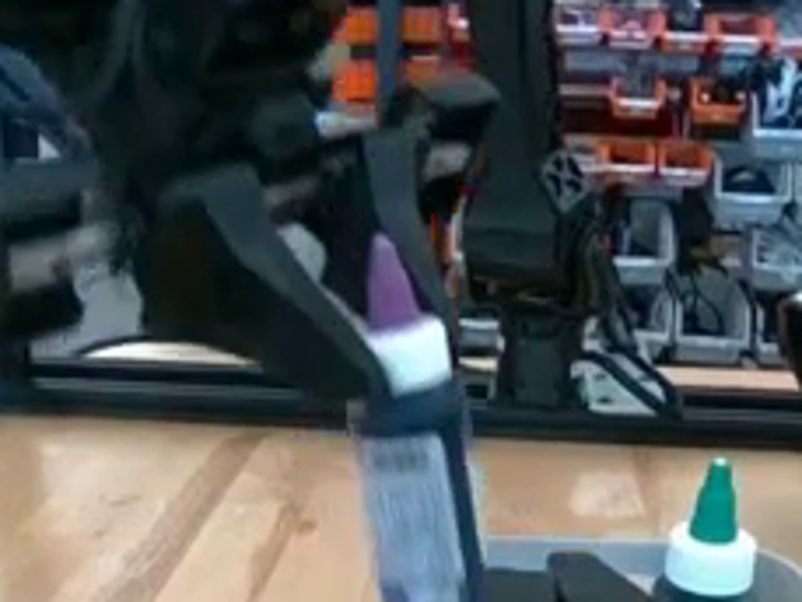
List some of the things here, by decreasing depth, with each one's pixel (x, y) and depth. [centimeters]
- white plastic bin: [730, 299], 230.4 cm
- white plastic bin: [737, 208], 222.5 cm

